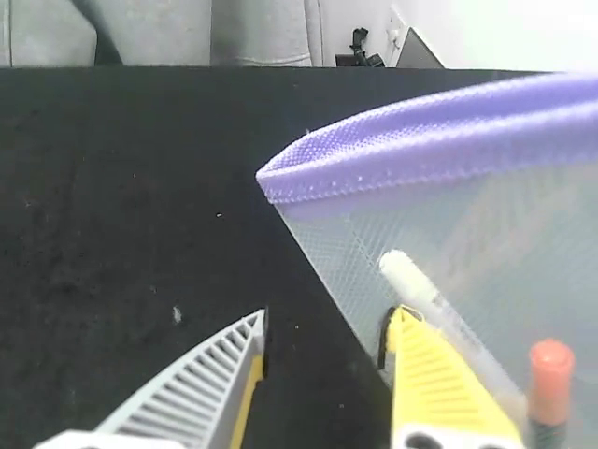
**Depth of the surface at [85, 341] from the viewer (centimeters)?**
About 24.8 cm

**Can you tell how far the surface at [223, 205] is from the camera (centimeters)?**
About 32.1 cm

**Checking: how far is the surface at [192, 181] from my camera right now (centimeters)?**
About 33.3 cm

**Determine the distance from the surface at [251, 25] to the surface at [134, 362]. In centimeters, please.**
About 57.0 cm

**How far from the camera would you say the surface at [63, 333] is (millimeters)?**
About 250 mm

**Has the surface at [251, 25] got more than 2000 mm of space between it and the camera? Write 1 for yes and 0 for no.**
0

